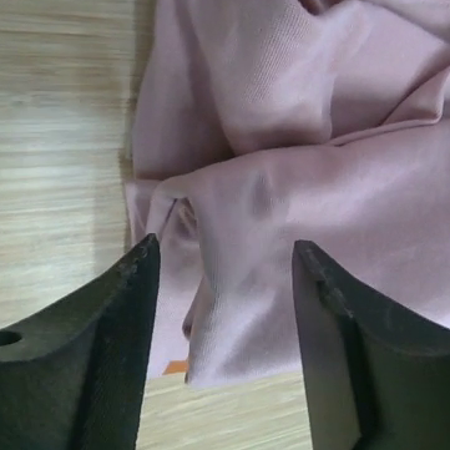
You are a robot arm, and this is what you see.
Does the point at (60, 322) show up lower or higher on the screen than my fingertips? Lower.
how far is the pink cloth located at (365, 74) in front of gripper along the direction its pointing 2.8 in.
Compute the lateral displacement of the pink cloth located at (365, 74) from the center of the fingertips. 2.0 in right.
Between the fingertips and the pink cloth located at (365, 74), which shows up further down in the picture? The fingertips.
